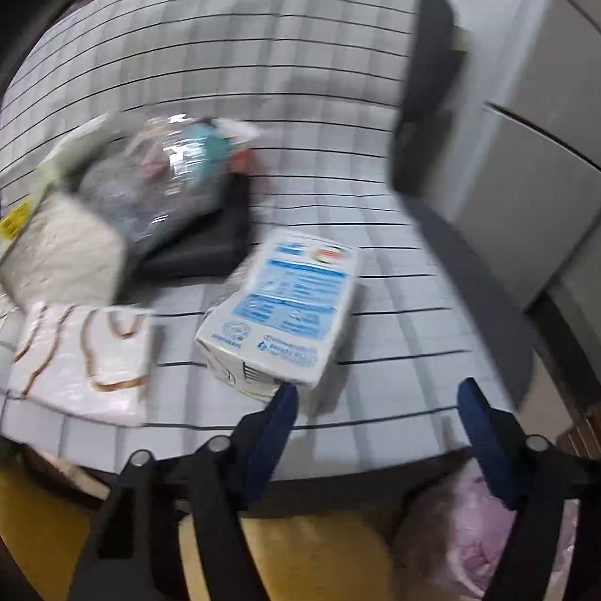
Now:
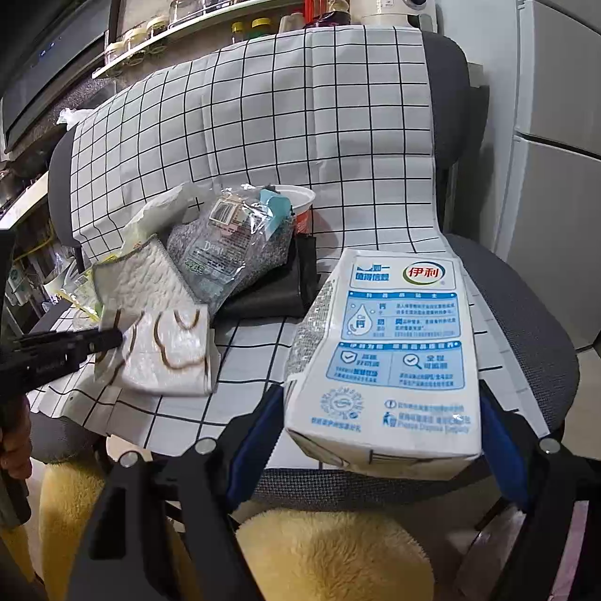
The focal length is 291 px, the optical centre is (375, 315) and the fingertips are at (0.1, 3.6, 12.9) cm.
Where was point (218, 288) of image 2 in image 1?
[133, 242]
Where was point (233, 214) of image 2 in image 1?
[154, 152]
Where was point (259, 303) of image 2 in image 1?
[182, 259]
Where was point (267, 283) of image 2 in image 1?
[193, 234]
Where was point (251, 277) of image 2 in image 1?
[172, 228]
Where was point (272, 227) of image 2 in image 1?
[203, 171]
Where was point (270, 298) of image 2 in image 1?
[196, 252]
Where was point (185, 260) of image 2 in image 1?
[96, 206]
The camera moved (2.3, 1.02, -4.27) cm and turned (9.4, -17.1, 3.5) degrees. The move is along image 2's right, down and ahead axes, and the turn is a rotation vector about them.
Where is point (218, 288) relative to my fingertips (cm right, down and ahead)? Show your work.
In image 1: (133, 242)
Lens distortion: too large to triangulate
Depth ≈ 23.0 cm
Right of the camera ≈ -14.0 cm
Down from the camera ≈ -2.4 cm
From the fingertips = (right, down, depth) - fingertips = (-14.0, -2.4, 23.0) - (0.1, 3.6, 12.9) = (-14.1, -6.0, 10.1) cm
Would closing now pinch that exact spot? no
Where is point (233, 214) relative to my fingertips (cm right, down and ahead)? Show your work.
In image 1: (154, 152)
Lens distortion: too large to triangulate
Depth ≈ 24.4 cm
Right of the camera ≈ -13.7 cm
Down from the camera ≈ -9.7 cm
From the fingertips = (right, down, depth) - fingertips = (-13.7, -9.7, 24.4) - (0.1, 3.6, 12.9) = (-13.8, -13.3, 11.5) cm
Would closing now pinch that exact spot? no
